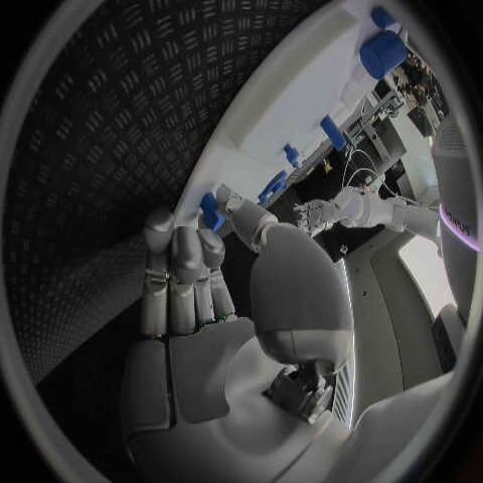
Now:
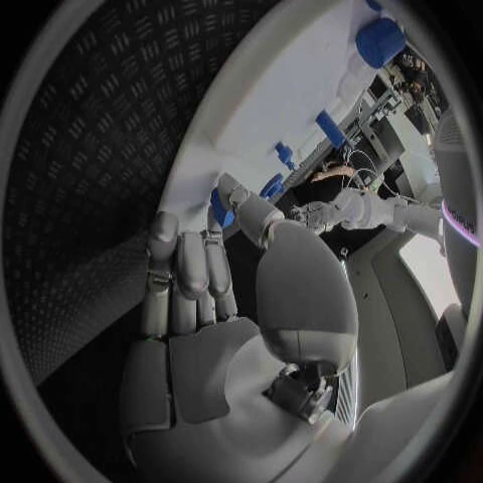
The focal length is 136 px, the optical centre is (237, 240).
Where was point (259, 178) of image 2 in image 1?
[265, 175]
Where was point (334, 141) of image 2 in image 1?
[335, 141]
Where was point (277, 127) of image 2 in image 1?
[287, 132]
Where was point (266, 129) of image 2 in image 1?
[278, 134]
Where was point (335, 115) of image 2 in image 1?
[338, 117]
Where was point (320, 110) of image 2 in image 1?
[324, 114]
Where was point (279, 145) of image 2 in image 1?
[287, 147]
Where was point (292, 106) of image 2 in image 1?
[301, 114]
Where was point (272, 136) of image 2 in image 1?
[281, 139]
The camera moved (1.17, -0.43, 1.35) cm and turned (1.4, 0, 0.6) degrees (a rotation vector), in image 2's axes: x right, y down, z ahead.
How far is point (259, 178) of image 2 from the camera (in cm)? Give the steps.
Match in image 1: (265, 175)
Lens distortion: too large to triangulate
Depth ≈ 19.6 cm
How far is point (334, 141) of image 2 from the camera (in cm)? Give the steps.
Match in image 1: (335, 141)
Lens distortion: too large to triangulate
Depth ≈ 11.1 cm
